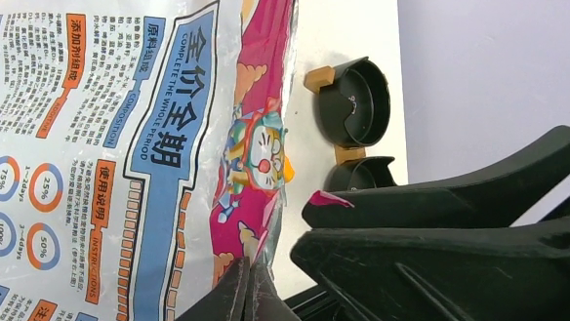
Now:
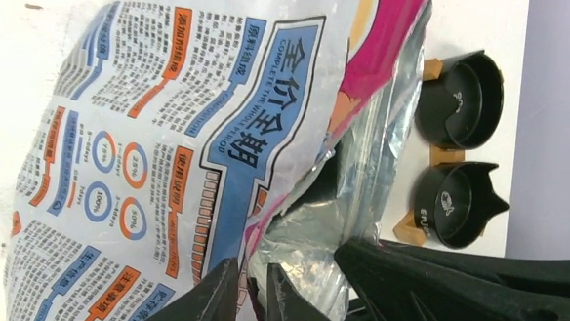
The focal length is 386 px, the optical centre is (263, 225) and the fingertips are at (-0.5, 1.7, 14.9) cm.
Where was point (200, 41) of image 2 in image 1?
[98, 46]
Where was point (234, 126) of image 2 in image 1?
[150, 128]
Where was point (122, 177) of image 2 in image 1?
[27, 202]
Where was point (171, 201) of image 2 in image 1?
[94, 217]
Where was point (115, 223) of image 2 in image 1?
[23, 255]
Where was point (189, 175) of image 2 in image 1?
[114, 187]
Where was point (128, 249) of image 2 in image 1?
[40, 281]
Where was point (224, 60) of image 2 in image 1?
[127, 61]
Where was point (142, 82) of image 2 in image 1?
[41, 96]
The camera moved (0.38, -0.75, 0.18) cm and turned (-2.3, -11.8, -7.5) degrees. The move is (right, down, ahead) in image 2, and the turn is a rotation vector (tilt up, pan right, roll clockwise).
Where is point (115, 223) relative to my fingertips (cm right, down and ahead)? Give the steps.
Match in image 1: (23, 255)
Lens distortion: small
With the camera's turn undone = (23, 255) rotated by (2.3, 11.8, 7.5) degrees = (121, 214)
Disparity in y = 214 - 223 = -9 px, too small to triangulate
Estimated depth ≈ 21.4 cm
Right of the camera = (x - centre x) * depth / focal length = (115 - 263) * 21.4 / 386 = -8.2 cm
Down from the camera = (y - centre y) * depth / focal length = (223 - 225) * 21.4 / 386 = -0.1 cm
From the fingertips = (right, down, depth) - fingertips = (-8.2, -0.1, 21.4) - (-0.5, 1.7, 14.9) = (-7.7, -1.8, 6.5) cm
If I closed now, would that point be between the fingertips? no
